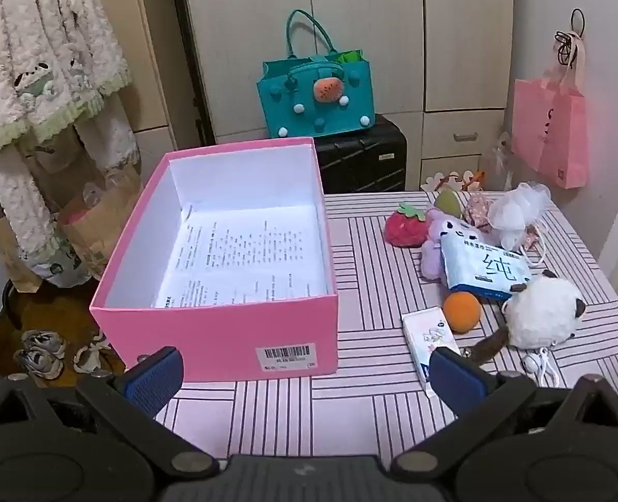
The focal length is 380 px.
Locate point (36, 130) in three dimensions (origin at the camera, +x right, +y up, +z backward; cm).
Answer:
(-66.0, 29.9, -72.9)

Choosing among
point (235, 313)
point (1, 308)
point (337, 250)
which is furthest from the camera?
point (1, 308)

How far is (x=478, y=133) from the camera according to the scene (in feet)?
4.206

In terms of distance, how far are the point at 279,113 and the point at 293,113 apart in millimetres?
38

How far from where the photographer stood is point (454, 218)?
1.496 feet

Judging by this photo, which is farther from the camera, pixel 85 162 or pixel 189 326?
pixel 85 162

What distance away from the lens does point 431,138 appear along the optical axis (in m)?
1.278

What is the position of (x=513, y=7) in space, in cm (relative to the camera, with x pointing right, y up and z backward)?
(71.4, 85.1, -100.1)

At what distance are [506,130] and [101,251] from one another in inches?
57.26

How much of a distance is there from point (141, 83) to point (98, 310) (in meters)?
1.109

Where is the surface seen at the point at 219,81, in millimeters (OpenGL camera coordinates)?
(-264, 508, -1050)

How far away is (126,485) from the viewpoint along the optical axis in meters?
0.046

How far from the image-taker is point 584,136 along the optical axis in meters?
0.791

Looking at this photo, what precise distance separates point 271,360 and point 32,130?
84.8 cm

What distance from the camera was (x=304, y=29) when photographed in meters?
0.987

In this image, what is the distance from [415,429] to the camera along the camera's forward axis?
29.2 centimetres

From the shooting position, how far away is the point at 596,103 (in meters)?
0.737

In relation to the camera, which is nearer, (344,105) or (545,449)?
(545,449)

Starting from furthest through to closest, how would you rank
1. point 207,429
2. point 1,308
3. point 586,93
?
point 1,308, point 586,93, point 207,429

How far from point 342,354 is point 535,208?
0.280m

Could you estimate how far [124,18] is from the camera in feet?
3.130

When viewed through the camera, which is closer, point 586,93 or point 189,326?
point 189,326

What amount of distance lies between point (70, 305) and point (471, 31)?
1.794 m
